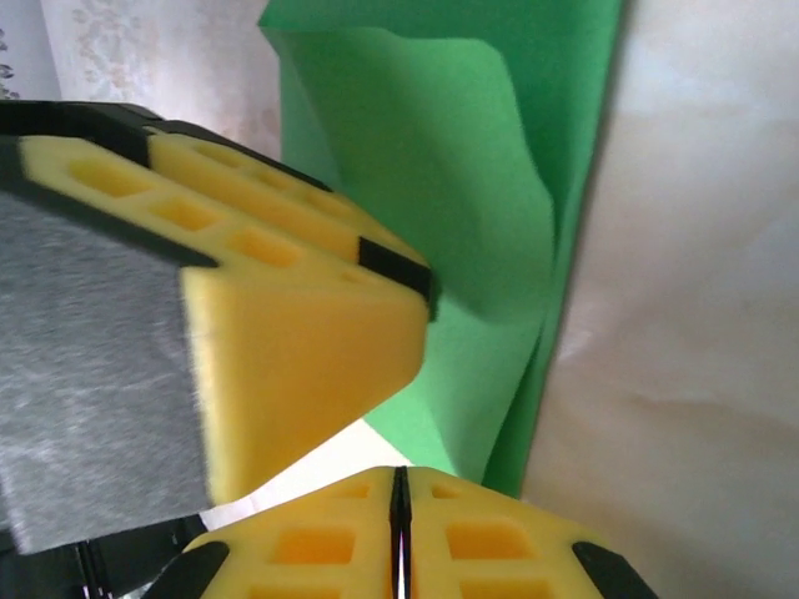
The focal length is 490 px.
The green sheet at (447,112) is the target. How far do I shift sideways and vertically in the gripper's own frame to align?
right by 0.8 cm, up by 6.5 cm

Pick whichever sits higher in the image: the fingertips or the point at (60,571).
the fingertips

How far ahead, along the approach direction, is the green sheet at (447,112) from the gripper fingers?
approximately 2.2 cm

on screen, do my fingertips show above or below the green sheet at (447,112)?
below

